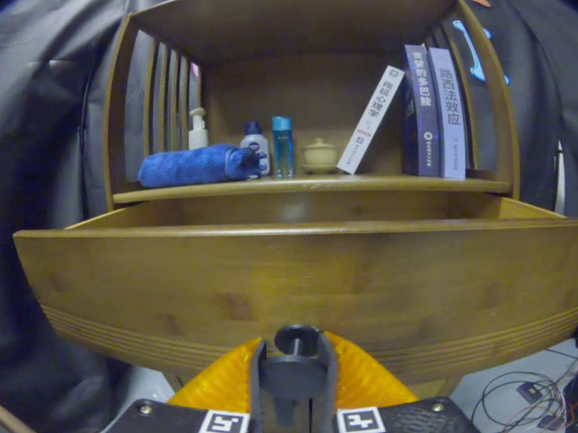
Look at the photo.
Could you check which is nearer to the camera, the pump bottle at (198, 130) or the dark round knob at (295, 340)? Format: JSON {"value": "dark round knob"}
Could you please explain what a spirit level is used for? A spirit level is used to check whether a surface is perfectly horizontal or vertical.
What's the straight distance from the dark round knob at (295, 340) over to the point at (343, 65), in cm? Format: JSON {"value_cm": 68.1}
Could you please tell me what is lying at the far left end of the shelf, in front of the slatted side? A rolled blue towel
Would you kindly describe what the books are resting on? They are resting on a brown shelf above an open drawer.
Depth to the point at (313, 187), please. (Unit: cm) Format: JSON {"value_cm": 29.9}
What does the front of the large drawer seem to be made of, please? It seems to be made of varnished wood or bamboo.
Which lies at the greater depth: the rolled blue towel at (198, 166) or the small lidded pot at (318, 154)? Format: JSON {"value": "small lidded pot"}
